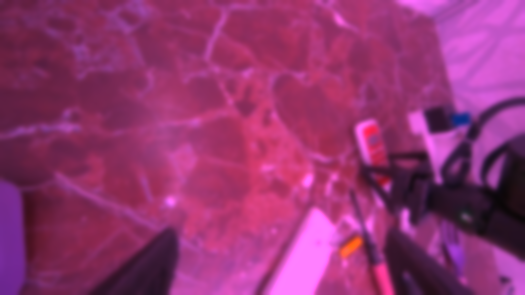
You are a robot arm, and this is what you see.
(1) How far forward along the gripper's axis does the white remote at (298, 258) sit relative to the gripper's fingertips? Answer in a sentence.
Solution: The forward distance from the fingertips along the approach axis to the white remote at (298, 258) is 9.3 cm.
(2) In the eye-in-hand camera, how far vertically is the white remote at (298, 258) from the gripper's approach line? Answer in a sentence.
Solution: In the end effector frame, the vertical misalignment between the approach axis and the white remote at (298, 258) is 16.0 cm down.
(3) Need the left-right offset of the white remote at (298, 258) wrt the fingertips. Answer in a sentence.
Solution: The horizontal offset in the image from the tool tip to the white remote at (298, 258) is 2.2 cm to the right.
